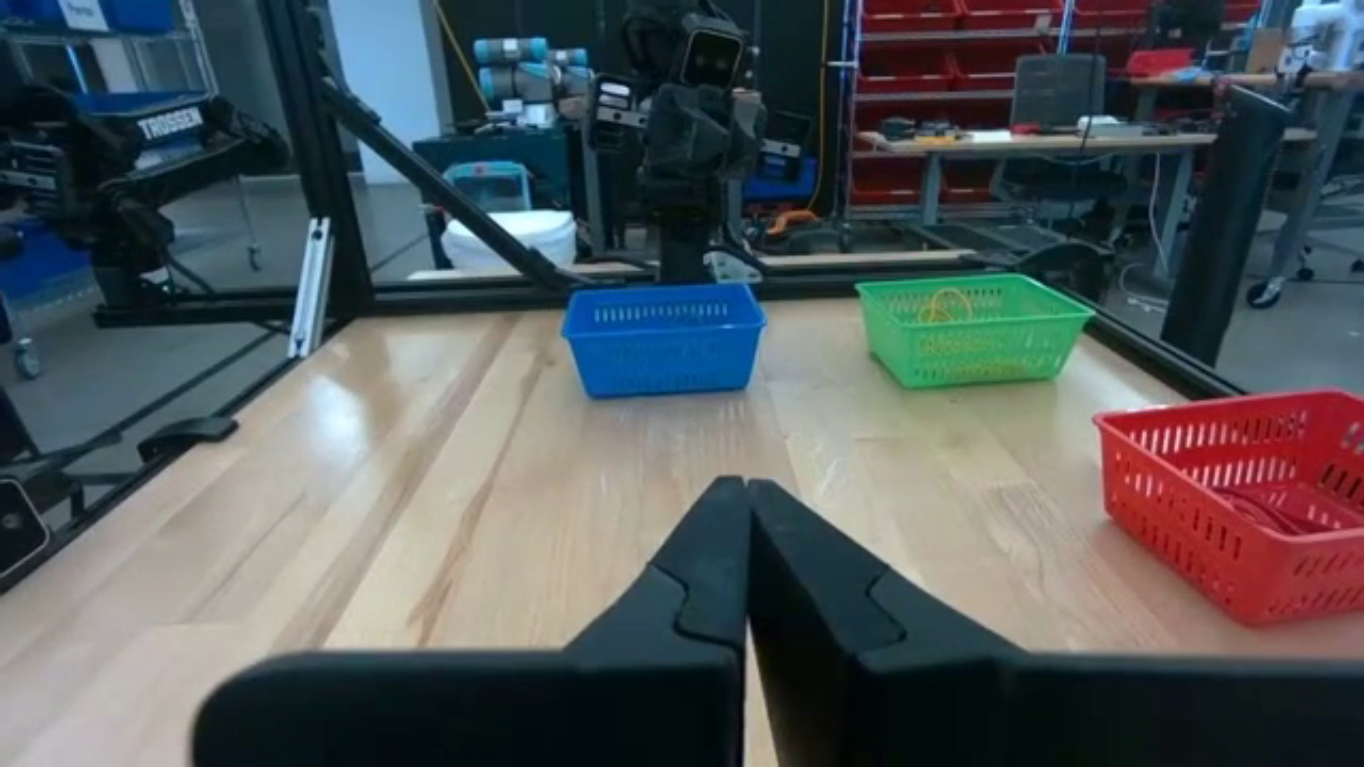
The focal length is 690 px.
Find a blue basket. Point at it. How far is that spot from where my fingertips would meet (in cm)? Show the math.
Where the fingertips would meet: at (753, 504), depth ≈ 10.9 cm
Blue basket: at (661, 339), depth ≈ 51.9 cm
Forward = object depth − fingertip depth = 51.9 − 10.9 = 41.0 cm
Right of the fingertips ≈ -2.9 cm
Down from the fingertips ≈ -5.3 cm
Distance = √(forward² + right² + down²) = √(41.0² + (-2.9)² + (-5.3)²) = 41.4 cm
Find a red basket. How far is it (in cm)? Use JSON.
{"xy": [1252, 454], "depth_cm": 38.0}
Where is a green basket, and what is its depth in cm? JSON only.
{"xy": [940, 344], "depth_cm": 50.5}
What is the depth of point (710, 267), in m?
0.743
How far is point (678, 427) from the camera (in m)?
0.491
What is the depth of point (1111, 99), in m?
3.279
